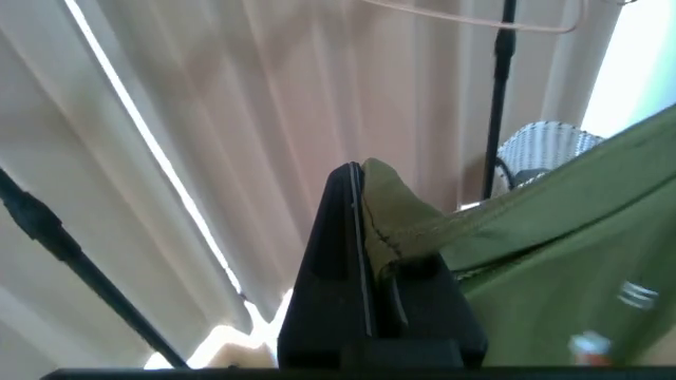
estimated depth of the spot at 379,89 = 0.83 meters.
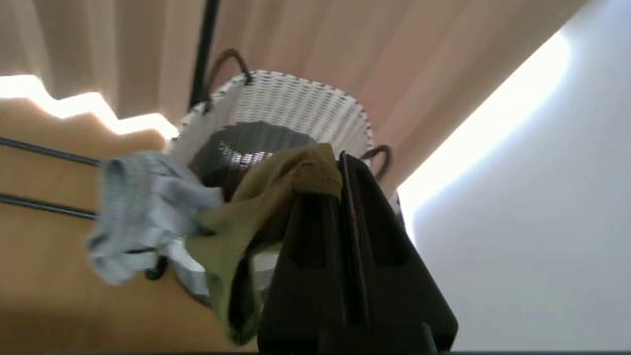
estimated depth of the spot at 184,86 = 0.94 meters.
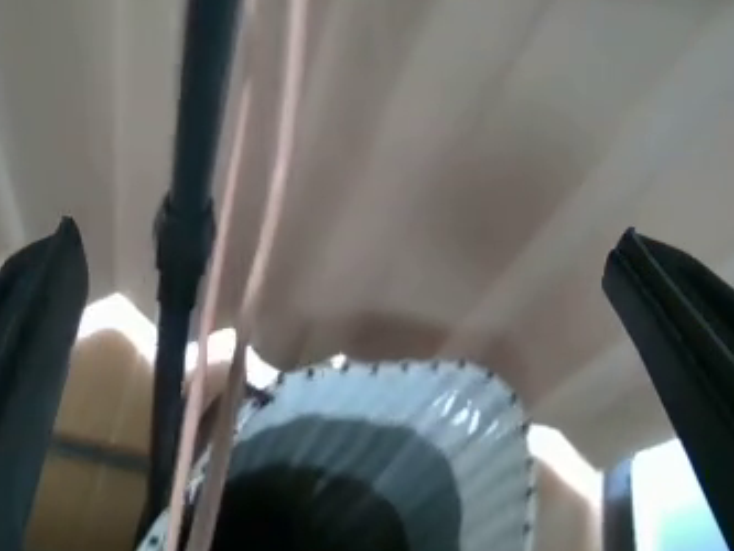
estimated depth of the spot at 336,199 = 0.81 meters.
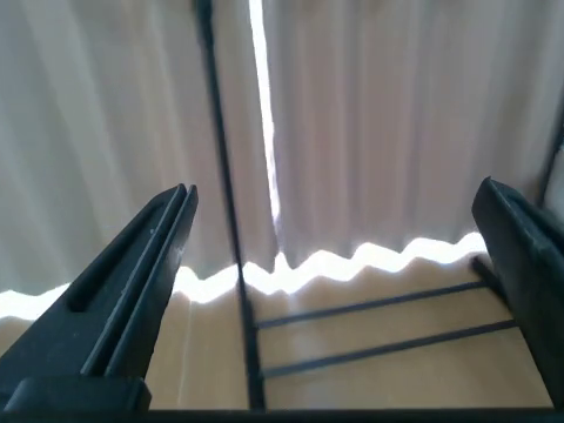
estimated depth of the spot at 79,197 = 1.06 meters.
